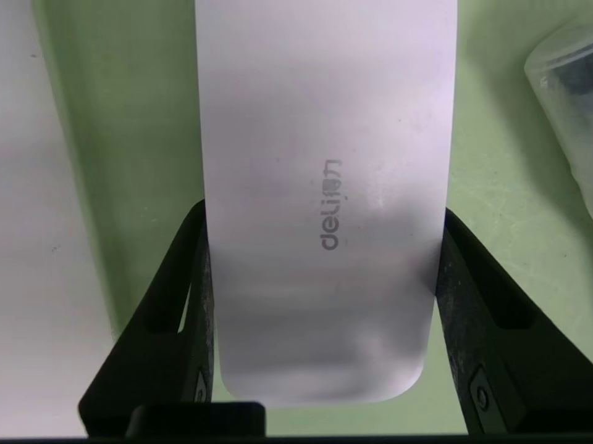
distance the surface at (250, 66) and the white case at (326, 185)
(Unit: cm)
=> About 3.6 cm.
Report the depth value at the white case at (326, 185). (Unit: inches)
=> The white case at (326, 185) sits about 4.3 in away.
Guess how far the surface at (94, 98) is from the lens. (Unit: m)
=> 0.121 m from the camera.
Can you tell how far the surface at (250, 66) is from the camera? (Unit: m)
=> It's roughly 0.101 m from the lens.
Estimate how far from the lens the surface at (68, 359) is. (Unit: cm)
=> Approximately 14.4 cm.
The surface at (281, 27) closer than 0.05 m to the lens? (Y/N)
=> N
